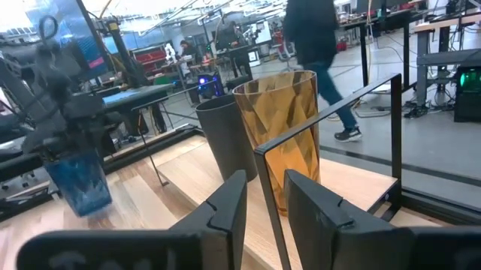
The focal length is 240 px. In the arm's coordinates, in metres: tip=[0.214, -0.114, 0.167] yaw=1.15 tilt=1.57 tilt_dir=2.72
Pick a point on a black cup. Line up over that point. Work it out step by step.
Black cup: pixel (218, 112)
Going straight down, the gripper lands: below the picture
Offset right in the picture ≈ -0.048 m
Offset up in the picture ≈ 0.235 m
Picture right, in the arm's axes = (cos(yaw), sin(yaw)) = (cos(1.15), sin(1.15)) = (0.408, 0.913)
Picture up, in the arm's axes = (-sin(yaw), cos(yaw)) = (-0.913, 0.408)
Move = offset right × picture right + offset up × picture up = -0.048 × (0.408, 0.913) + 0.235 × (-0.913, 0.408) = (-0.234, 0.052) m
New position = tip + move = (0.214, -0.114) + (-0.234, 0.052) = (-0.020, -0.062) m
Distance to move = √((-0.234)² + 0.052²) = 0.240 m
Lined up to begin with (within 0.02 m)? 0.240 ≥ 0.02, so no
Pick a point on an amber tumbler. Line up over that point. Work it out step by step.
Amber tumbler: pixel (276, 98)
Going straight down, the gripper lands: below the picture
Offset right in the picture ≈ 0.023 m
Offset up in the picture ≈ 0.134 m
Picture right, in the arm's axes = (cos(yaw), sin(yaw)) = (cos(1.15), sin(1.15)) = (0.408, 0.913)
Picture up, in the arm's axes = (-sin(yaw), cos(yaw)) = (-0.913, 0.408)
Move = offset right × picture right + offset up × picture up = 0.023 × (0.408, 0.913) + 0.134 × (-0.913, 0.408) = (-0.113, 0.076) m
New position = tip + move = (0.214, -0.114) + (-0.113, 0.076) = (0.101, -0.038) m
Distance to move = √((-0.113)² + 0.076²) = 0.136 m
Lined up to begin with (within 0.02 m)? 0.136 ≥ 0.02, so no
